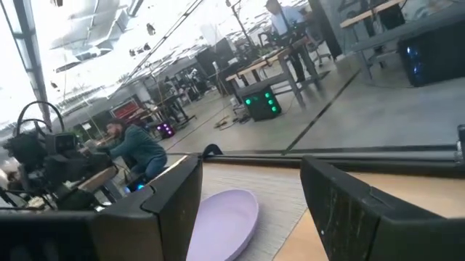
In the wrist camera image, the vertical offset of the lilac plate at [226, 217] from the gripper's pointing line is 0.257 m down.
In the photo, the lilac plate at [226, 217] is found to the left of the gripper.
The gripper's remaining advance to be level with the lilac plate at [226, 217] is 0.268 m.
